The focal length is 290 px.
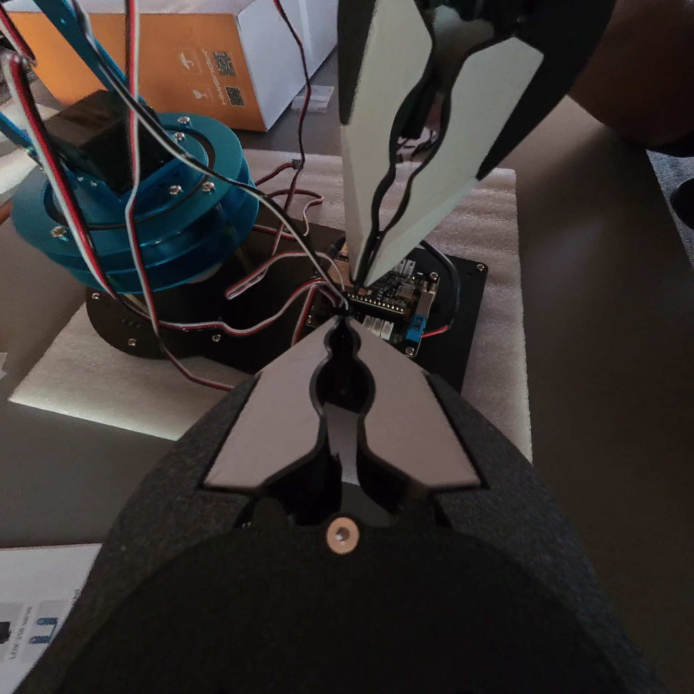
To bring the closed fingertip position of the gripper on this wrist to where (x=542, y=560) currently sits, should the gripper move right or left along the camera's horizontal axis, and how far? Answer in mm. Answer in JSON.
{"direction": "right", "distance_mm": 35}

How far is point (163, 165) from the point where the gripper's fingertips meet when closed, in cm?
12.6

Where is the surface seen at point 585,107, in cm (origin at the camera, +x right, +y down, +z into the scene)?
(21.0, -21.2, 25.7)

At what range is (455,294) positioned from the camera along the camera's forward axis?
0.549 feet

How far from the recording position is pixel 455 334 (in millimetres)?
181

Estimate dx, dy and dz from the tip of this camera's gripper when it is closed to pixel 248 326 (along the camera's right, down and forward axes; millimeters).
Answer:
(-65, 1, 40)

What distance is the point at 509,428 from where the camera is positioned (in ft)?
0.531

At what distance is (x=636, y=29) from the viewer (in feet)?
0.656

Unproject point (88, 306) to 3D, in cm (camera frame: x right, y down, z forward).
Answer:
(-18.3, -2.9, 20.6)

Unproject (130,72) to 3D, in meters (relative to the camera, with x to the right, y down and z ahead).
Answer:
(-0.080, -0.102, 0.108)

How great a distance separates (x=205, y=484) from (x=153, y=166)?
0.165m

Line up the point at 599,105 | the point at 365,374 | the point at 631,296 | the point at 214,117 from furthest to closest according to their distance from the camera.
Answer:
1. the point at 214,117
2. the point at 599,105
3. the point at 631,296
4. the point at 365,374

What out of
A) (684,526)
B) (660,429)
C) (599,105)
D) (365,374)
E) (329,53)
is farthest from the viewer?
(329,53)

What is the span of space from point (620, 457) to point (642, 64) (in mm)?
282

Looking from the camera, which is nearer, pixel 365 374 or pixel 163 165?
pixel 365 374

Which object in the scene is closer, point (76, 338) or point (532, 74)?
point (532, 74)

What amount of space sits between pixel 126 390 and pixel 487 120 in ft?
0.772

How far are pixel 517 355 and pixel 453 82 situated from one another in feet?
0.471

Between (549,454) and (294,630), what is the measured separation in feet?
0.546

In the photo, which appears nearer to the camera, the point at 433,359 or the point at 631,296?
the point at 433,359

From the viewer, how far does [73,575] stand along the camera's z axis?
14.5 cm

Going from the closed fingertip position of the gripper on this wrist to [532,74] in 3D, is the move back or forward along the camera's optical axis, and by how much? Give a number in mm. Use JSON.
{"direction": "back", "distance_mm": 51}

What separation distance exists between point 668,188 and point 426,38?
36.9 cm

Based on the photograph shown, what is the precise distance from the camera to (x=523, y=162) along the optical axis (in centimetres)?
27.0

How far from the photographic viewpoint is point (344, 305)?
0.156m

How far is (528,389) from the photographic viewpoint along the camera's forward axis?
17.5 centimetres

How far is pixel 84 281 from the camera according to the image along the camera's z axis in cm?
15.8
